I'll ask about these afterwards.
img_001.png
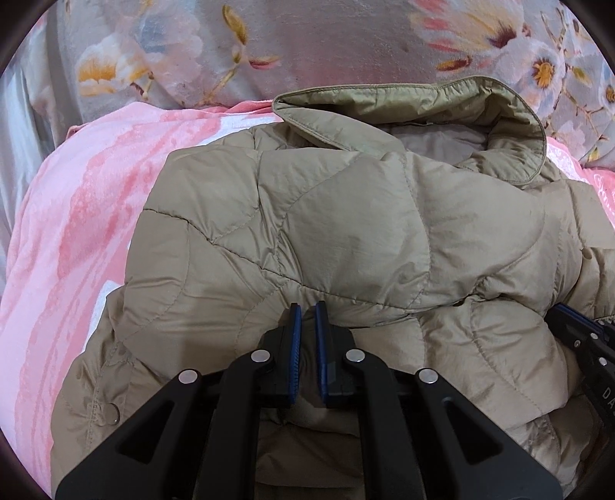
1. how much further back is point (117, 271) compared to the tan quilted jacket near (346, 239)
Relative to the camera, point (117, 271) is deeper than the tan quilted jacket near (346, 239) by 4.7 cm.
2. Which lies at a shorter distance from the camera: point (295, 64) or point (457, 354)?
Comparing point (295, 64) with point (457, 354), the nearer to the camera is point (457, 354).
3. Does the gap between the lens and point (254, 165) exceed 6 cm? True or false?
True
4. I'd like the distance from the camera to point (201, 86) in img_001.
The estimated depth of point (201, 86) in img_001 from the camera is 28.4 cm.
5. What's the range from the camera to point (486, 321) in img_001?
The range from the camera to point (486, 321) in img_001 is 7.9 cm.
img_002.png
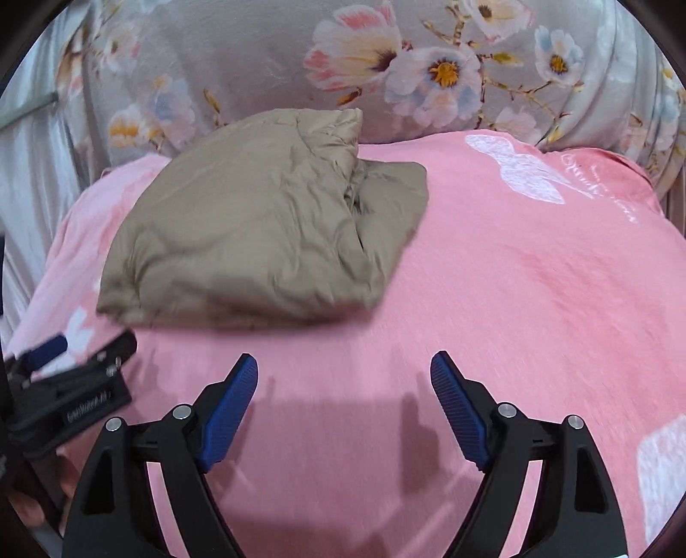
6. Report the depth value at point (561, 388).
The distance between the camera and point (561, 388) comes out to 11.1 cm.
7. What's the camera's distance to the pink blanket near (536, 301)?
From the lens, the pink blanket near (536, 301) is about 16.3 cm away.
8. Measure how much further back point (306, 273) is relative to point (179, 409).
The depth gap between point (179, 409) and the farther point (306, 273) is 7.5 cm.
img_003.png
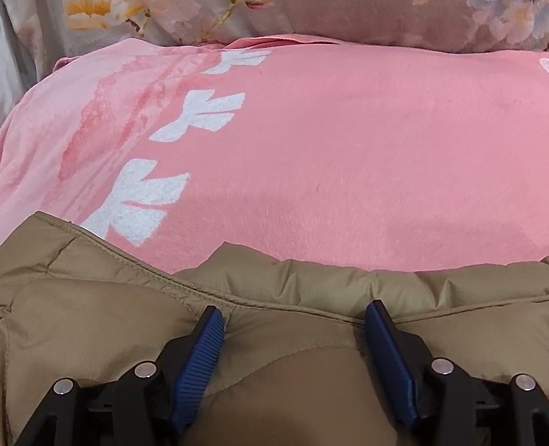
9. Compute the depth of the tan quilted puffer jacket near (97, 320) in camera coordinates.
The camera is separated from the tan quilted puffer jacket near (97, 320) by 10.1 cm.
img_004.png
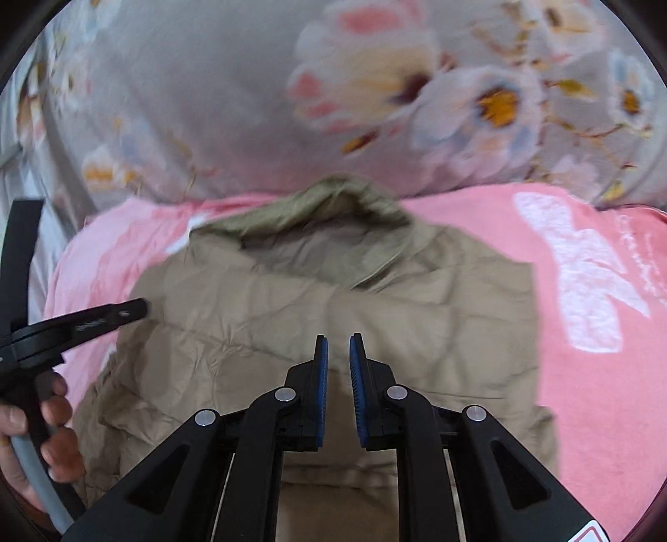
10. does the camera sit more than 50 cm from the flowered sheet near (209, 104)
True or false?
False
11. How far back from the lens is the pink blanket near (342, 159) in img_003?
The range from the camera to the pink blanket near (342, 159) in img_003 is 22.8 cm.
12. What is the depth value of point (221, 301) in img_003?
The distance from the camera to point (221, 301) in img_003 is 12.9 cm.
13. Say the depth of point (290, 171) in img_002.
Looking through the camera, point (290, 171) in img_002 is about 17.9 cm away.
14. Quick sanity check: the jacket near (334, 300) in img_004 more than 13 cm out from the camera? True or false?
True
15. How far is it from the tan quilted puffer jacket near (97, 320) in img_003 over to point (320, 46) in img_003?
Measured in 3D, the distance from the tan quilted puffer jacket near (97, 320) in img_003 to point (320, 46) in img_003 is 45.8 cm.
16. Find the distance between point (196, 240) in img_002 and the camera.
From the lens, point (196, 240) in img_002 is about 14.7 cm away.
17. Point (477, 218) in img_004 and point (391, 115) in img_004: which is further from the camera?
Seen from the camera, of point (477, 218) in img_004 and point (391, 115) in img_004 the further one is point (477, 218) in img_004.
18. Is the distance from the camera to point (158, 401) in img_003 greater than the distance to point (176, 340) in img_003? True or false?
False
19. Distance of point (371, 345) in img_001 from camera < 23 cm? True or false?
True
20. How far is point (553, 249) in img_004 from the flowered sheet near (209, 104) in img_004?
The distance separating point (553, 249) in img_004 and the flowered sheet near (209, 104) in img_004 is roughly 49.8 cm.
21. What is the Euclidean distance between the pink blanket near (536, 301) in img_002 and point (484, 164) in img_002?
Straight-line distance, the pink blanket near (536, 301) in img_002 to point (484, 164) in img_002: 30.2 cm.
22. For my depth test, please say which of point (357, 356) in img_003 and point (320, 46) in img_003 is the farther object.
Seen from the camera, of point (357, 356) in img_003 and point (320, 46) in img_003 the further one is point (320, 46) in img_003.
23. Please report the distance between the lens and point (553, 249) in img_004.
The camera is separated from point (553, 249) in img_004 by 24.8 cm.
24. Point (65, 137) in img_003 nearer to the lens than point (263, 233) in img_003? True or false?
False
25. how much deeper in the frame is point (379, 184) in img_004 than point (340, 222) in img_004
Point (379, 184) in img_004 is more remote from the camera than point (340, 222) in img_004 by 7.6 cm.
